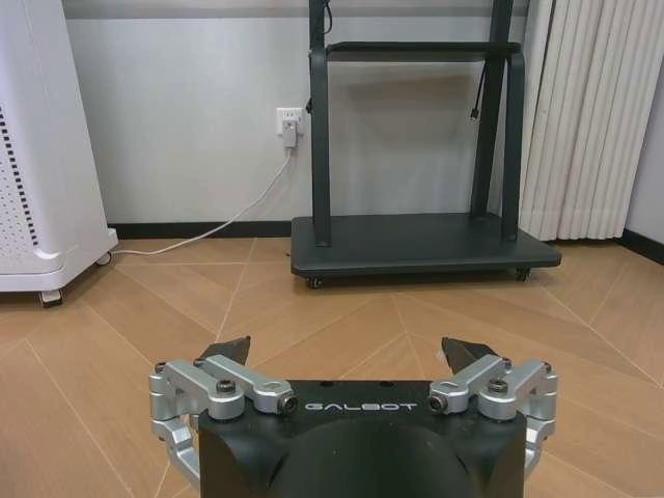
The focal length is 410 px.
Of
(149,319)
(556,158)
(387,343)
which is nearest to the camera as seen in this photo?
(387,343)

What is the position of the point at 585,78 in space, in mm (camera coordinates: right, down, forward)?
(746, -501, 1160)

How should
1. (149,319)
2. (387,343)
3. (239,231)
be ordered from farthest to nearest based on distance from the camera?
(239,231) > (149,319) > (387,343)

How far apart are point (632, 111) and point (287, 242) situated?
3.667 ft

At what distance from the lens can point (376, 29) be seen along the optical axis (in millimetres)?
1232

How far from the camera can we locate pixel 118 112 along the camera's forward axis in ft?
4.243

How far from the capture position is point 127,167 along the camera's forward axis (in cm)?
135.7

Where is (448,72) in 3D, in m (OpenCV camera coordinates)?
(0.386, -0.569, 1.278)

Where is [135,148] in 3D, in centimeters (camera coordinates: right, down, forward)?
(-63.3, -34.1, 133.6)

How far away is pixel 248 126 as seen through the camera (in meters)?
1.322

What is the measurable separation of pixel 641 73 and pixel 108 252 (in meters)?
1.643

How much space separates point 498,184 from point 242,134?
87.2cm

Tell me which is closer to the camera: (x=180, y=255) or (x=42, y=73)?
(x=42, y=73)

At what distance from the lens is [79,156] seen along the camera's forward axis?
1029mm

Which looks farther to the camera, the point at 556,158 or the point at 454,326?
the point at 556,158

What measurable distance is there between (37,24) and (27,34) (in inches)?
2.10

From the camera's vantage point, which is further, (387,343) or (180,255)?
(180,255)

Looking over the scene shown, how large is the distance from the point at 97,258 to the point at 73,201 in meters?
0.182

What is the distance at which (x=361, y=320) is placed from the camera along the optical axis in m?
0.917

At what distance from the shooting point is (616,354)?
790mm

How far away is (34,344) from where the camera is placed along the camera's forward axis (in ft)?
2.709

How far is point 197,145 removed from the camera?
1339mm

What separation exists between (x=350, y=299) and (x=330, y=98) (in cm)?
67.5
